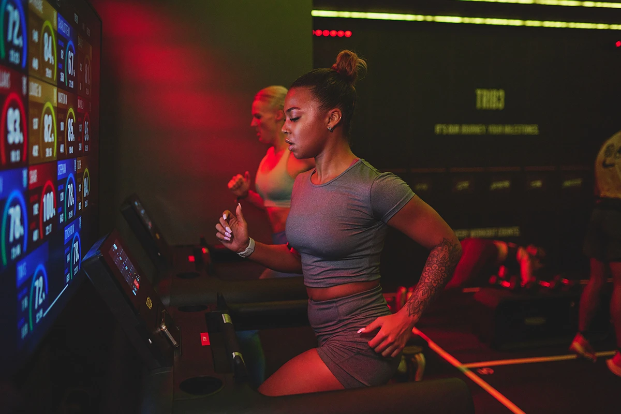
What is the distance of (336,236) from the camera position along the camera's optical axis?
152 cm

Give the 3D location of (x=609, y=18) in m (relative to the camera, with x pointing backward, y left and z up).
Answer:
(-4.93, -2.85, 1.79)

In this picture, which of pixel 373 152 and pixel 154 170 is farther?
pixel 373 152

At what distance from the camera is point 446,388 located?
4.26 feet

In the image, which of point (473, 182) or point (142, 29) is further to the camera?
point (473, 182)

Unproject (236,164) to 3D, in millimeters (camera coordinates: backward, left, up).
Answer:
(-3748, 535, 310)

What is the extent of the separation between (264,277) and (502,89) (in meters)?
3.28

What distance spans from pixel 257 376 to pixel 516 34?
14.1 feet

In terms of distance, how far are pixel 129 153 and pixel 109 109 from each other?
31 centimetres

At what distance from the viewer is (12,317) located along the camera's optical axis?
3.76 ft

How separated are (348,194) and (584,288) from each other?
2750mm

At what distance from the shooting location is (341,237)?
1.51 meters

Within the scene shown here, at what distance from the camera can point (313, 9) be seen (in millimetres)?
4262

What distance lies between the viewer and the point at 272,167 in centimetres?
301

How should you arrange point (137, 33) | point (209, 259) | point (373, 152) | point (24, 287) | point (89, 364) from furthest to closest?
1. point (373, 152)
2. point (137, 33)
3. point (209, 259)
4. point (89, 364)
5. point (24, 287)

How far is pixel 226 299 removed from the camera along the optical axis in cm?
214

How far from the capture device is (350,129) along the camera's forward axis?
169 cm

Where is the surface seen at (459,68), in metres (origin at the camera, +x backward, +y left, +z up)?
(-4.68, -1.35, 1.26)

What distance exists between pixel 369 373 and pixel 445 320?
8.91 ft

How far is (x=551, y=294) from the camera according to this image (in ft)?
11.8

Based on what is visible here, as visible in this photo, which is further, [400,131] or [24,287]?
[400,131]

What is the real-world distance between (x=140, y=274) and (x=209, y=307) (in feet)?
1.59

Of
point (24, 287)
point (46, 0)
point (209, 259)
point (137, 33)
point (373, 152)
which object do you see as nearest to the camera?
point (24, 287)
